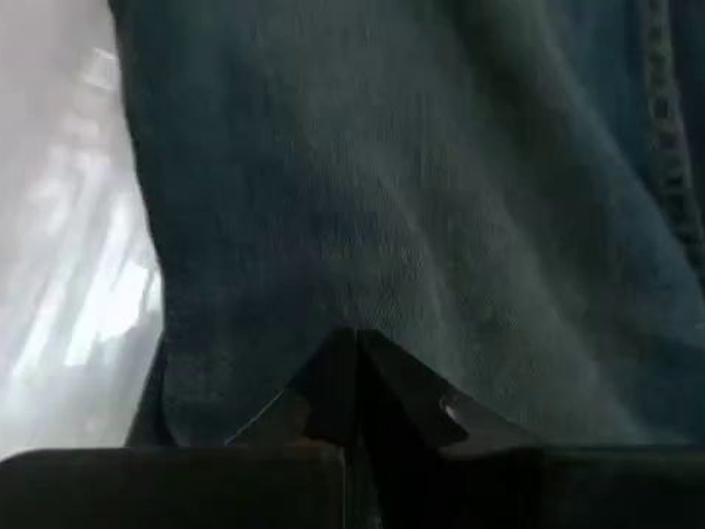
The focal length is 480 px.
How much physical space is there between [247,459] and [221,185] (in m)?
0.109

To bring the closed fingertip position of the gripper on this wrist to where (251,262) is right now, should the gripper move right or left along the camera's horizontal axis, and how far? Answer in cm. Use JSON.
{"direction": "left", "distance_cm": 2.9}

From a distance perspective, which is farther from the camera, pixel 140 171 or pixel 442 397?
pixel 140 171

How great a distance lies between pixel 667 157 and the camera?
0.644 feet

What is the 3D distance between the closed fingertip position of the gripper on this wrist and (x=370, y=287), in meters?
0.027

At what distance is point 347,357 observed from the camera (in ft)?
0.291

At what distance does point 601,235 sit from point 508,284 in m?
0.043

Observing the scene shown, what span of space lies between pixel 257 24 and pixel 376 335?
0.100 meters

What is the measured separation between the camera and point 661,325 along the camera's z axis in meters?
0.175

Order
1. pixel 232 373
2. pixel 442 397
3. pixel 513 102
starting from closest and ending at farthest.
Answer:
pixel 442 397 → pixel 232 373 → pixel 513 102

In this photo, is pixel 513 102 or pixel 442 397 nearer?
pixel 442 397

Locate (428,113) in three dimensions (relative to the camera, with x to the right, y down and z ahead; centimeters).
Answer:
(2.5, -5.0, 16.1)

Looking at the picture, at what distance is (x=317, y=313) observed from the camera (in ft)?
0.428

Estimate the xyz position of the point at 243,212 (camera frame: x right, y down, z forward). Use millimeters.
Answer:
(-31, -15, 133)

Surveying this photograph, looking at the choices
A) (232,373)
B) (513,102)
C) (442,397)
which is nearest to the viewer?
(442,397)

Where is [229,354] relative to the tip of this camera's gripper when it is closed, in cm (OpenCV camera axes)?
(-3.3, 0.4, 1.6)

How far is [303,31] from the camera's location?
0.479ft

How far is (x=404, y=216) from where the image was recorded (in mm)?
144

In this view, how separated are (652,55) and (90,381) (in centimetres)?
23.8

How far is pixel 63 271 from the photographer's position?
127 millimetres

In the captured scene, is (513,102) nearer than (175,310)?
No

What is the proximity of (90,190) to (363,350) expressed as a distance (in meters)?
0.097

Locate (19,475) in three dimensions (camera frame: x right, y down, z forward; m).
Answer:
(-0.025, 0.016, 0.034)

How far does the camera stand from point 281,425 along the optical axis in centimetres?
6.3

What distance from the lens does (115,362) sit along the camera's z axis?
0.420 ft

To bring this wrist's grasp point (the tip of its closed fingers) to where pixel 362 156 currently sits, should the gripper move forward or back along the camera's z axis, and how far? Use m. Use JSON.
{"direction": "forward", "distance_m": 0.033}

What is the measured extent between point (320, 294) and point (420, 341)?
0.032 metres
